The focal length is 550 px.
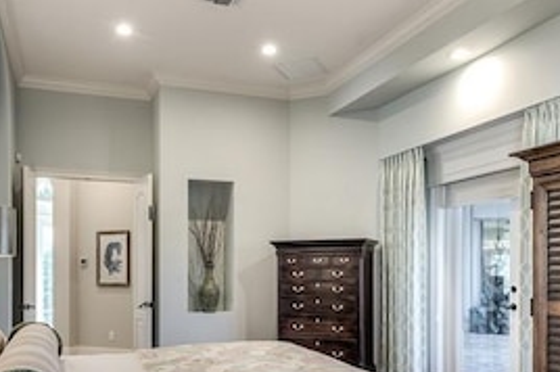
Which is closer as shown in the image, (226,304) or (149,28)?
(149,28)

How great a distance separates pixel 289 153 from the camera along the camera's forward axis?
584 centimetres

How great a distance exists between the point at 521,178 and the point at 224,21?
7.97 feet

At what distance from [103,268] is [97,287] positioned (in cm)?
26

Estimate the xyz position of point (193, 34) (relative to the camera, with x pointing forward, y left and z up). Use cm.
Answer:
(454, 71, 115)

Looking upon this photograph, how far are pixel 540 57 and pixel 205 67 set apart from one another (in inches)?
106

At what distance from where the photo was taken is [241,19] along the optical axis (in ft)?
14.3

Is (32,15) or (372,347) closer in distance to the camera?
(32,15)

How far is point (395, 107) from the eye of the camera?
541cm

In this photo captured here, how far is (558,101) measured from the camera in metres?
3.73

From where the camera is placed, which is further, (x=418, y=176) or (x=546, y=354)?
(x=418, y=176)

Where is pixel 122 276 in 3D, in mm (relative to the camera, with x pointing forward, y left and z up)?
(6831, 2045, -1189)

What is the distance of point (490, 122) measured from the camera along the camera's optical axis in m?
4.32

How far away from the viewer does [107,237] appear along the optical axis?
6.95 meters

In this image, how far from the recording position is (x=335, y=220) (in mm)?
5648

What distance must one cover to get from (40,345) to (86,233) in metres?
5.68

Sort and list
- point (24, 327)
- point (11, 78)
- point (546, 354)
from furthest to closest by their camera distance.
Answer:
point (11, 78) → point (546, 354) → point (24, 327)

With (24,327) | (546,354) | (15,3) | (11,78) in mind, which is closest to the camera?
(24,327)

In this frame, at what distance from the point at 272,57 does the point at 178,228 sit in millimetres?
1748

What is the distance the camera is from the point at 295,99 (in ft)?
19.2

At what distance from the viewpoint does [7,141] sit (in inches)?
172

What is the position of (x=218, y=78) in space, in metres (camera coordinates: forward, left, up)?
(5.42, 0.61, 0.97)

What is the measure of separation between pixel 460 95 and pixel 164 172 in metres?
2.63
